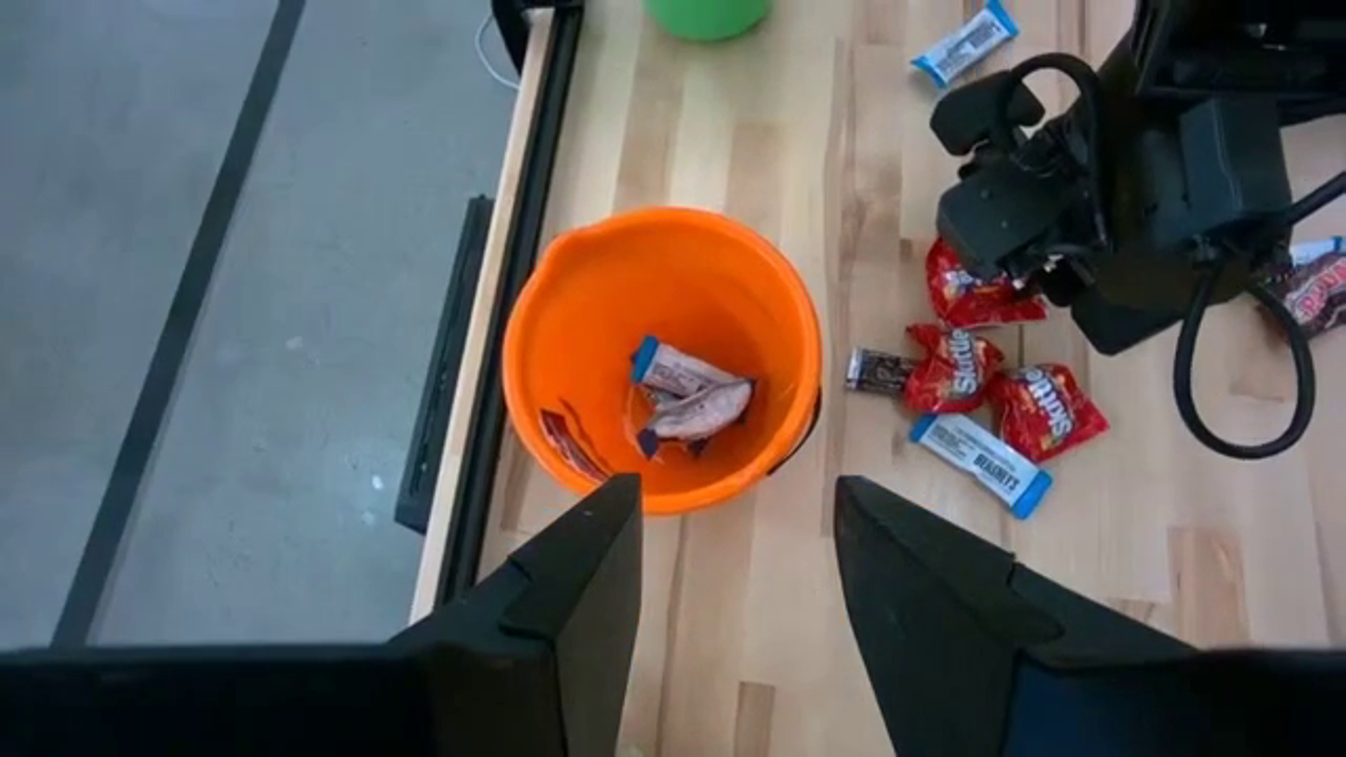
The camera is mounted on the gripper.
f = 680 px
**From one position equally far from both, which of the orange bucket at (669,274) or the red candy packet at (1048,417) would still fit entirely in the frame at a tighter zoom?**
The red candy packet

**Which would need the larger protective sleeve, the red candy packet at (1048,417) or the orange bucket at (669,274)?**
The orange bucket

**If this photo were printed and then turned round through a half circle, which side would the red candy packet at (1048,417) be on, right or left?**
Left

